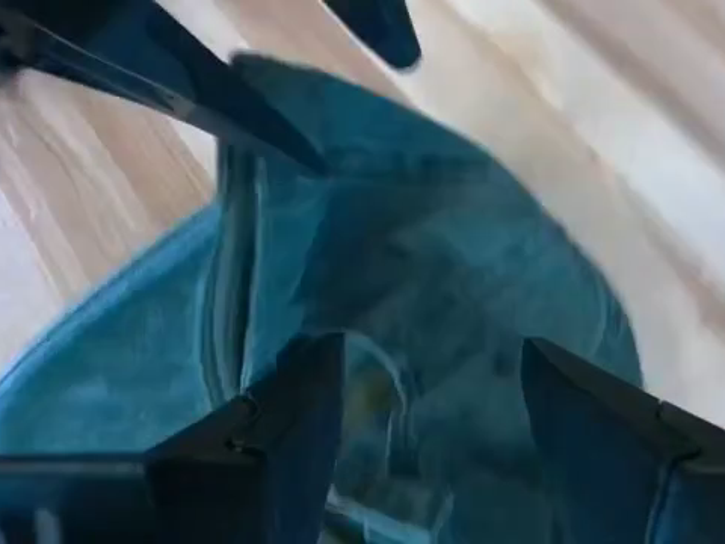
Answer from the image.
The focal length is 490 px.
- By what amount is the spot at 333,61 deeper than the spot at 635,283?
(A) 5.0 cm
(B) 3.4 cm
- A
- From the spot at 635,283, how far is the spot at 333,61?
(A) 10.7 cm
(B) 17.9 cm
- B
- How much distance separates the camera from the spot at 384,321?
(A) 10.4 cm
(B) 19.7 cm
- B
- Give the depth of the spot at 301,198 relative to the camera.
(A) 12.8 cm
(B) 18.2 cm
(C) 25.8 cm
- B
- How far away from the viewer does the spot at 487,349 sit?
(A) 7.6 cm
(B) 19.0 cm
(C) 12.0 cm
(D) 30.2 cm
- B
